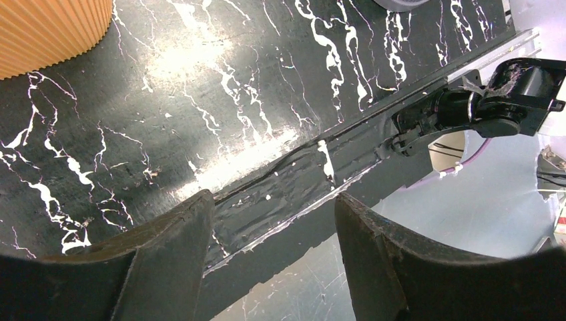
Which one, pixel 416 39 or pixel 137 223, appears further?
pixel 416 39

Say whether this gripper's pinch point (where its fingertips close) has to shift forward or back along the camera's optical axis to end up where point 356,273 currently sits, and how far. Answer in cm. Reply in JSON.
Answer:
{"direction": "back", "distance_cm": 3.7}

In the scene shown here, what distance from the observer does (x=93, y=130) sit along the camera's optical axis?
27.2 centimetres

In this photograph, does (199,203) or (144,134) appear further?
(144,134)

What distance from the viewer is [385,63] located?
0.407m

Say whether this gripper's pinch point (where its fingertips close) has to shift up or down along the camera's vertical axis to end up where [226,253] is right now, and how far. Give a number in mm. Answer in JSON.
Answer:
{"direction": "down", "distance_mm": 88}

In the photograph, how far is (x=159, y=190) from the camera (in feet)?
0.985

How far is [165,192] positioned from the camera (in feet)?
0.994

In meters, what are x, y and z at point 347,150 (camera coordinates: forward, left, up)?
(0.396, -0.095, 0.018)

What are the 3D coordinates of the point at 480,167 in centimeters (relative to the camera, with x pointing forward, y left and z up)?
(51.8, -36.7, -0.7)

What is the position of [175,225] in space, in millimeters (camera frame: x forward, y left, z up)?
(97, 35, -21)

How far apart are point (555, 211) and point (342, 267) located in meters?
0.585

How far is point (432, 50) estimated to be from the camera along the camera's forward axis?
443 millimetres

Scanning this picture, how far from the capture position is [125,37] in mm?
275

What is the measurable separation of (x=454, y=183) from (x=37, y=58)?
575 mm

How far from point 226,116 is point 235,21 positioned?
0.105 m

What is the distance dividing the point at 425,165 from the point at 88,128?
0.457 m

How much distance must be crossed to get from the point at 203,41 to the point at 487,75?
492 millimetres

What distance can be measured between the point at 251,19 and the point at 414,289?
327 mm

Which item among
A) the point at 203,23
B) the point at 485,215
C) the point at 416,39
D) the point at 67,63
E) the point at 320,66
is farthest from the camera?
the point at 485,215

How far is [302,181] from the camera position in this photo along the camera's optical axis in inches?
14.62

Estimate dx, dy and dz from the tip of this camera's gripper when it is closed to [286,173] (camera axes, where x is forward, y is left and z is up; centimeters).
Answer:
(21.1, -1.3, 0.5)

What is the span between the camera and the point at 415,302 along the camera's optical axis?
0.213ft

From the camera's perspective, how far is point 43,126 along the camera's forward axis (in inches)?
10.07

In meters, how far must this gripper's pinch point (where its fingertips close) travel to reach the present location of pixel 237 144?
0.190

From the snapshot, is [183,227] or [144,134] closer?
[183,227]

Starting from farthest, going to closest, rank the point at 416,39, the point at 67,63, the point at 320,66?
the point at 416,39 → the point at 320,66 → the point at 67,63
